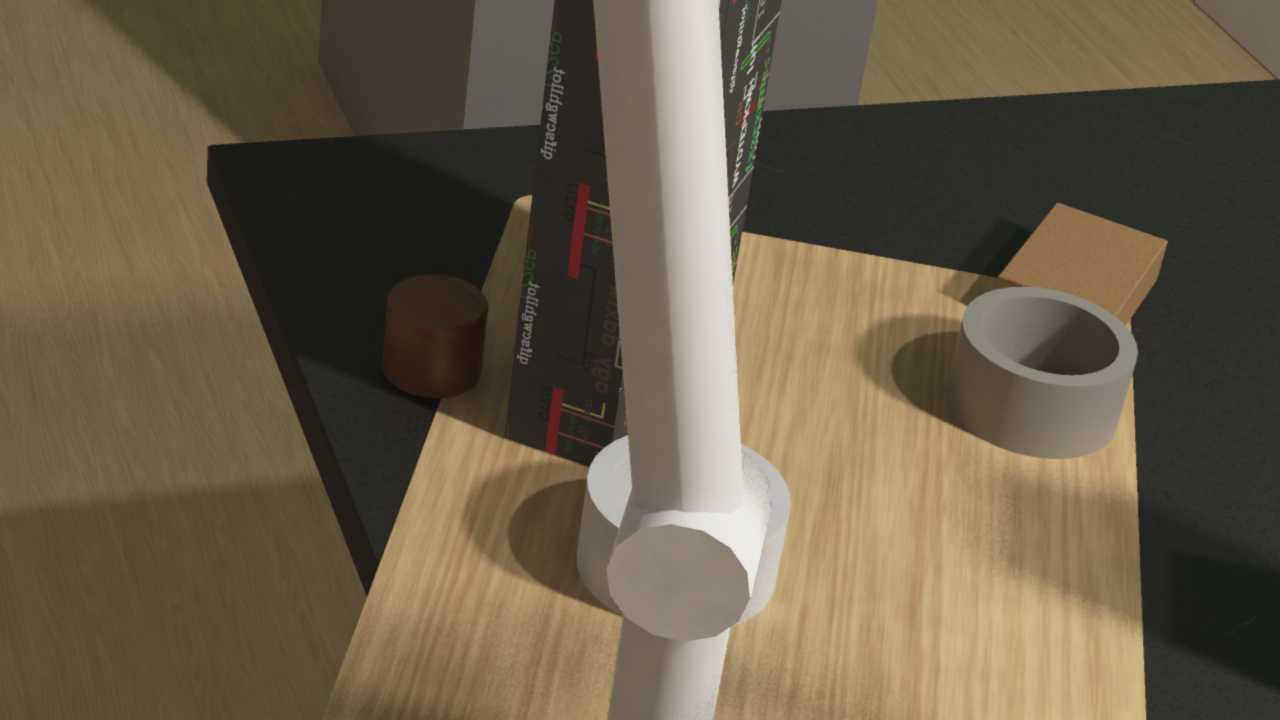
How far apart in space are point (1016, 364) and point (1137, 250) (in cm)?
19.3

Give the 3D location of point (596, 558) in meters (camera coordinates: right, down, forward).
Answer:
(-0.021, 0.095, 1.201)

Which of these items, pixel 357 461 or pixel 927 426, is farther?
pixel 927 426

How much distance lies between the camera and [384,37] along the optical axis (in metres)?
2.700

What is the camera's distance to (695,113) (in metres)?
0.838

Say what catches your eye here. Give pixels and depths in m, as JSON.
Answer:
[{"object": "box", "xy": [1088, 260], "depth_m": 1.475}]

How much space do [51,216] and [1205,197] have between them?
56.29 inches

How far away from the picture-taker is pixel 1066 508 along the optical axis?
1.318m

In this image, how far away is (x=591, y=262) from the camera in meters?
1.232

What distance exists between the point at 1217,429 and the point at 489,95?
1.177 metres

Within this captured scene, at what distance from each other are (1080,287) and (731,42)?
303 mm

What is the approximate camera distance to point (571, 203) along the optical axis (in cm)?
121.9

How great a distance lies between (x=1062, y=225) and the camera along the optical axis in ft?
4.938

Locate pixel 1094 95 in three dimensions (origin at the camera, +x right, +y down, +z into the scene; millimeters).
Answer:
(310, -181, 1719)

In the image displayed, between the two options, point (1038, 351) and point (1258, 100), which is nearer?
point (1038, 351)

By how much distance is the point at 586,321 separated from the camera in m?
1.250

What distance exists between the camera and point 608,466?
3.995 feet
